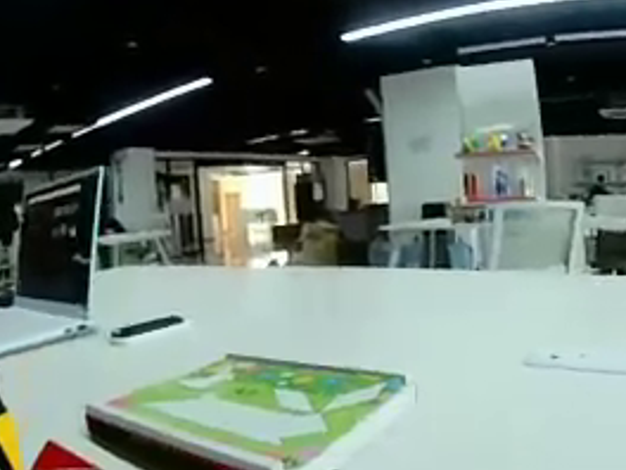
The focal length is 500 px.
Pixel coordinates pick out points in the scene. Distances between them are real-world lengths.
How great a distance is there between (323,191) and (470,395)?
4992 millimetres

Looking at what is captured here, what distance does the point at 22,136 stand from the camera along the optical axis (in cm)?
518.8

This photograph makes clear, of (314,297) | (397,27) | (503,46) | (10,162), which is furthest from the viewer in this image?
(10,162)

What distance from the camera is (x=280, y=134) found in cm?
535.5

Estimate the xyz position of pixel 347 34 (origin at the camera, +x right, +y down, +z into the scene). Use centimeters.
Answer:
(33.0, -188.2, 443.4)

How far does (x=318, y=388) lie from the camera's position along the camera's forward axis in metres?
0.40

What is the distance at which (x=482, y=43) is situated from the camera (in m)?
4.78

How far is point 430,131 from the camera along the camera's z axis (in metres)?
4.86

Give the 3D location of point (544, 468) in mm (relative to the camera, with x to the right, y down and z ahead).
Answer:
(152, 147, 275)

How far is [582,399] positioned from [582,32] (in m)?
5.14

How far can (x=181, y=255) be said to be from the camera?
5.18 metres

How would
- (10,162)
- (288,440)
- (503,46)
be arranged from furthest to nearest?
(10,162) → (503,46) → (288,440)

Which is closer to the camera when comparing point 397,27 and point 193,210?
point 397,27

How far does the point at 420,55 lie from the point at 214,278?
450.8 centimetres

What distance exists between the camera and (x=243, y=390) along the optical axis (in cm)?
40.4

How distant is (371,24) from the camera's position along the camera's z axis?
4.24 metres

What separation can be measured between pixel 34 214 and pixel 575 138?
5.57 meters

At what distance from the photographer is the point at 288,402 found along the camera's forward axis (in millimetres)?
376

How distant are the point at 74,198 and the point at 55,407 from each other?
50.8cm

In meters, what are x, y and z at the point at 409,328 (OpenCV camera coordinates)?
(0.131, 0.126, 0.665)

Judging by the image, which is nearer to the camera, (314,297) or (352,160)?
(314,297)

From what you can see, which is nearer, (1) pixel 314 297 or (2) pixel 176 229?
(1) pixel 314 297

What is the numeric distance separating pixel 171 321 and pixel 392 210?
4.49 m
